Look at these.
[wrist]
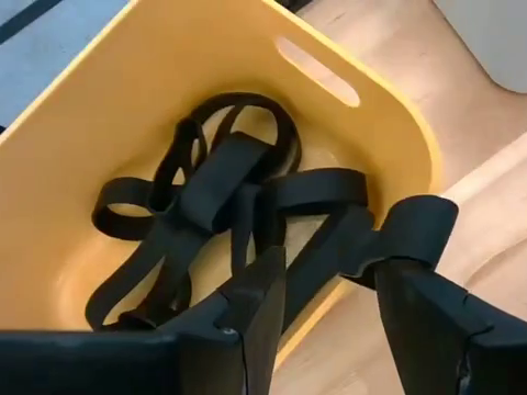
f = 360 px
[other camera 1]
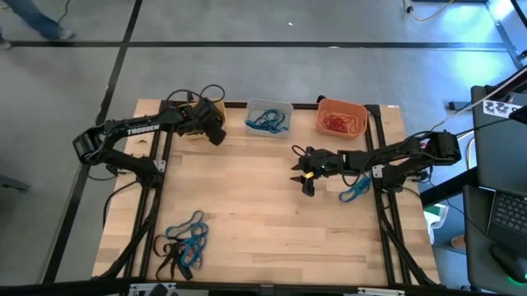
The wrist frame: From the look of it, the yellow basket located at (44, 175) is 164 mm from the camera.
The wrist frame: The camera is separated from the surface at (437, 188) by 108 mm.
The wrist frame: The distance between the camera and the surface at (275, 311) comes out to 92 mm.
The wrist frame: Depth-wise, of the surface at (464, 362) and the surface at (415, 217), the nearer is the surface at (464, 362).
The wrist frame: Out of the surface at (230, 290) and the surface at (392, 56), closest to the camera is the surface at (230, 290).
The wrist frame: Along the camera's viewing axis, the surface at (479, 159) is 180 mm out.
